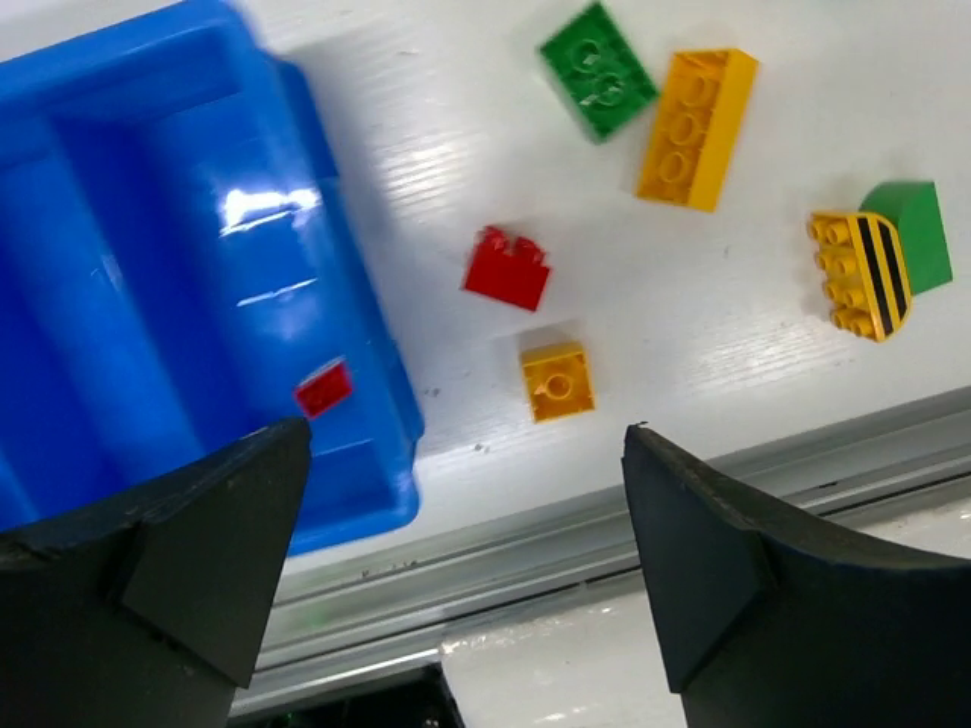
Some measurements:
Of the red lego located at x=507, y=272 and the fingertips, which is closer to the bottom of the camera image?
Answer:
The fingertips are closer to the bottom edge than the red lego located at x=507, y=272.
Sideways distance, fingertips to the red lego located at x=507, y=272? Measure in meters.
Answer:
From here, 0.014 m right.
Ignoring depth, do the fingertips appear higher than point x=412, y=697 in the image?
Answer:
Yes.
